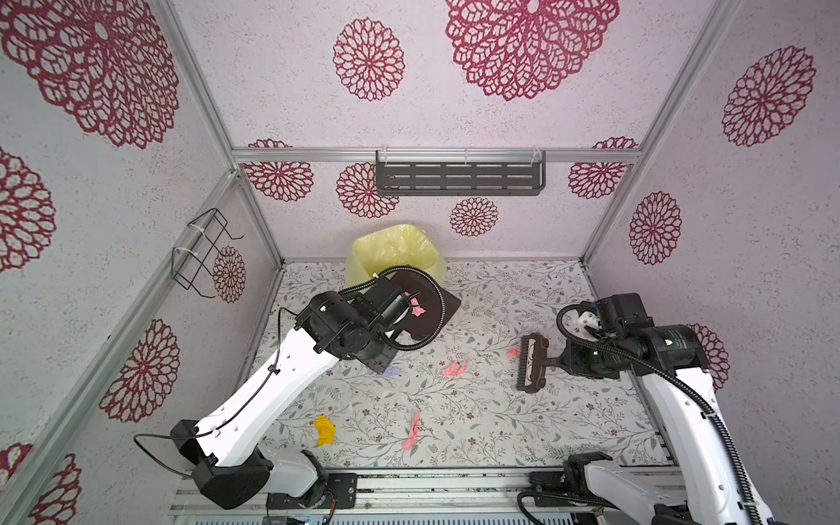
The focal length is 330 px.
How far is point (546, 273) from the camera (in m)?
1.204
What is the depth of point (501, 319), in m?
1.073
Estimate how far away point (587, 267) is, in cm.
128.3
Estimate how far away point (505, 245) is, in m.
1.245
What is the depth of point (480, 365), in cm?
96.5
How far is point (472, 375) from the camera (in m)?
0.948
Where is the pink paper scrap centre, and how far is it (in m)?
(457, 368), 0.946 m
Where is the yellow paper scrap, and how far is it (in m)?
(327, 430), 0.834 m
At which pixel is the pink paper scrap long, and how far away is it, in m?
(408, 445), 0.814 m
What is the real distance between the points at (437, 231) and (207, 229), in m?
0.714
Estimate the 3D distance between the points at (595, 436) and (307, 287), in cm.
99.1
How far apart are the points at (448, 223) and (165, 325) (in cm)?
86.8
